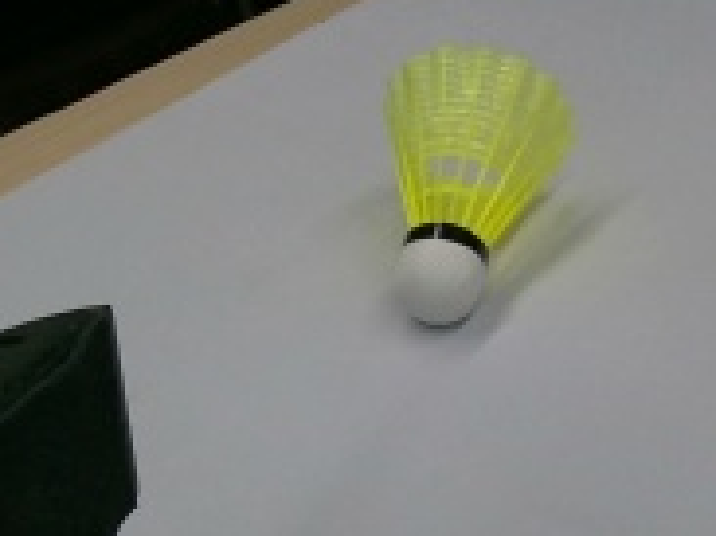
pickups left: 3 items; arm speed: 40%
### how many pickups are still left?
there are 3 items left to pick up.

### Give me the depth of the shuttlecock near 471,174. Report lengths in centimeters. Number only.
25.8

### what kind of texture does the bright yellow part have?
ribbed, net-like mesh

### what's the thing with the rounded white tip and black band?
a badminton shuttlecock

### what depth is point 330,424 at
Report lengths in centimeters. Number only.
23.1

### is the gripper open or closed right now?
can't tell for sure, since only one dark piece shows at the left edge.

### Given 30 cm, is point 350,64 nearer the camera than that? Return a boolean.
False

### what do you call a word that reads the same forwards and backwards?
a palindrome

